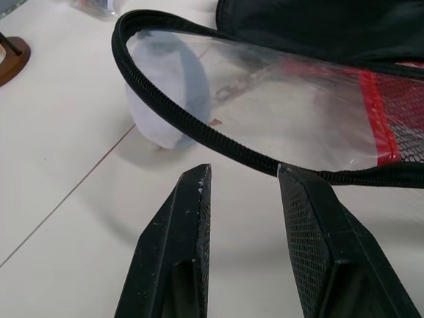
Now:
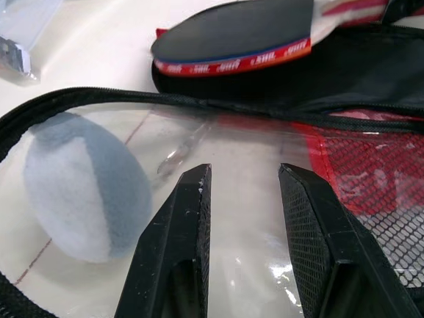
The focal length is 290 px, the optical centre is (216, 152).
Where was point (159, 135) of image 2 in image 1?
[220, 68]
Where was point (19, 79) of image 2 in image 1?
[102, 16]
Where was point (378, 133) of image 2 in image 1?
[421, 80]
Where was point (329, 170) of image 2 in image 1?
[368, 106]
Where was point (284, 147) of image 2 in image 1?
[331, 87]
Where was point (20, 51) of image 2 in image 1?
out of view
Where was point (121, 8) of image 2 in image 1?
out of view
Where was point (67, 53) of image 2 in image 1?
out of view
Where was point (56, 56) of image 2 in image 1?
out of view
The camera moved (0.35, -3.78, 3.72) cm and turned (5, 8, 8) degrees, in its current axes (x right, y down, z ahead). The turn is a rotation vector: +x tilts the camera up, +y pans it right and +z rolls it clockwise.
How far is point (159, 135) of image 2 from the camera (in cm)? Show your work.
Match in image 1: (220, 68)
Lens distortion: small
Without the rotation = (220, 68) rotated by (-5, -8, -8) degrees = (170, 97)
Shift in y = 97 - 135 = -38 px
Pixels from centre = 97 - 152 = -55 px
Depth = (focal length * move down - pixels from centre * move ahead) / shift = (290 * (-3.78) - (-55) * 3.72) / (-38) = (-1096.2 - (-204.6)) / (-38) = -891.6 / (-38) = 23.5 cm
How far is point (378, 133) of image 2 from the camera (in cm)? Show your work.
Match in image 1: (421, 80)
Lens distortion: too large to triangulate
Depth by eye ~ 18.7 cm
